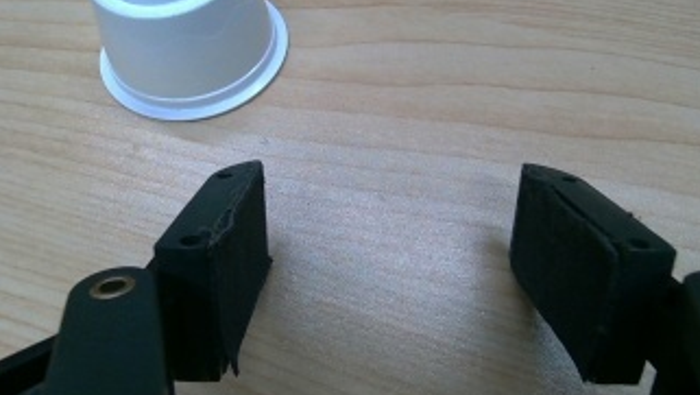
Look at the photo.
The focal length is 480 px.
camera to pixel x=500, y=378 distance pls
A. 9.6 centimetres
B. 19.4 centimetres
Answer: A. 9.6 centimetres
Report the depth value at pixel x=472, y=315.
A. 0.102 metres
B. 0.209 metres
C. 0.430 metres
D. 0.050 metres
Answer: A. 0.102 metres
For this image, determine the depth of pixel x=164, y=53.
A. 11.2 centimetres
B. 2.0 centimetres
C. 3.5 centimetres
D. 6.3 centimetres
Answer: A. 11.2 centimetres
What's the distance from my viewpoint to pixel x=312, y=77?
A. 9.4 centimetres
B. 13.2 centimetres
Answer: B. 13.2 centimetres
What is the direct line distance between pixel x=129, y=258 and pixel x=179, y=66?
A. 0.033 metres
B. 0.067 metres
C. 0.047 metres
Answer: C. 0.047 metres
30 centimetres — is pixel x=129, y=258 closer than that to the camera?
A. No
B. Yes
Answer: B. Yes
